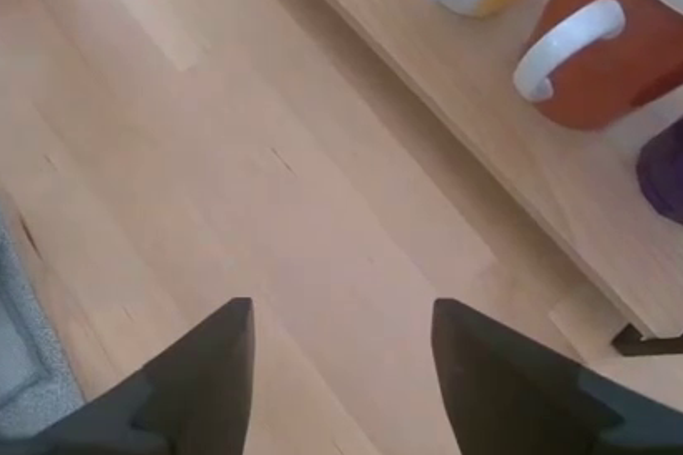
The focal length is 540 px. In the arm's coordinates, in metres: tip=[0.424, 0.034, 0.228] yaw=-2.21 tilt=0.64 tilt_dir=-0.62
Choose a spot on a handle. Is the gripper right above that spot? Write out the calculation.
Handle: at (594, 24)
Going straight down, the gripper lands at: (324, 373)
Error right in the image ~ 0.118 m
Error up in the image ~ 0.143 m
Image right, in the arm's axes = (cos(yaw), sin(yaw)) = (cos(-2.21), sin(-2.21)) = (-0.597, -0.803)
Image up, in the arm's axes = (-sin(yaw), cos(yaw)) = (0.803, -0.597)
Move = error right * image right + error up * image up = 0.118 * (-0.597, -0.803) + 0.143 * (0.803, -0.597) = (0.044, -0.180) m
Target = tip + move = (0.424, 0.034) + (0.044, -0.180) = (0.468, -0.146) m
Length of the move = sqrt(0.044**2 + (-0.180)**2) = 0.185 m
Lined up (within 0.02 m)? 0.185 >= 0.02, so no
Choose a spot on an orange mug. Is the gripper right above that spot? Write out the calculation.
Orange mug: at (663, 4)
Going straight down, the gripper lands at: (324, 373)
Error right in the image ~ 0.139 m
Error up in the image ~ 0.143 m
Image right, in the arm's axes = (cos(yaw), sin(yaw)) = (cos(-2.21), sin(-2.21)) = (-0.597, -0.803)
Image up, in the arm's axes = (-sin(yaw), cos(yaw)) = (0.803, -0.597)
Move = error right * image right + error up * image up = 0.139 * (-0.597, -0.803) + 0.143 * (0.803, -0.597) = (0.032, -0.197) m
Target = tip + move = (0.424, 0.034) + (0.032, -0.197) = (0.456, -0.163) m
Length of the move = sqrt(0.032**2 + (-0.197)**2) = 0.200 m
Lined up (within 0.02 m)? 0.200 >= 0.02, so no
